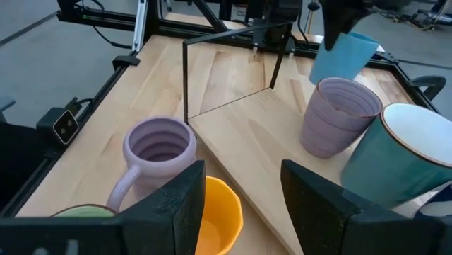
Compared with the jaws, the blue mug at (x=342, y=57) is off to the right.
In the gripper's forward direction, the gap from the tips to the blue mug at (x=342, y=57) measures 12 in.
